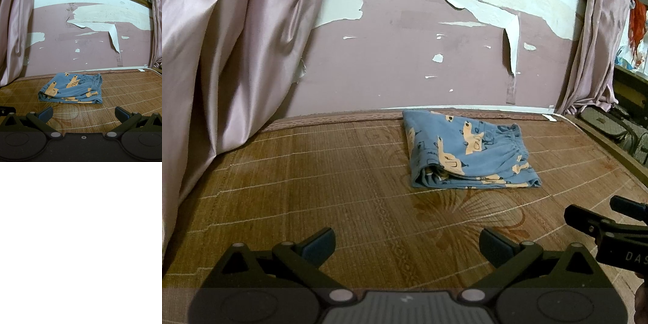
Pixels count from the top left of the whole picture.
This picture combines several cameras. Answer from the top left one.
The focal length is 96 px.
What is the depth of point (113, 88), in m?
0.374
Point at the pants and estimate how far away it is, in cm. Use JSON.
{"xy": [71, 89], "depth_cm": 31.2}
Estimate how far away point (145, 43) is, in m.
0.576
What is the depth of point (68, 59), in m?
0.542
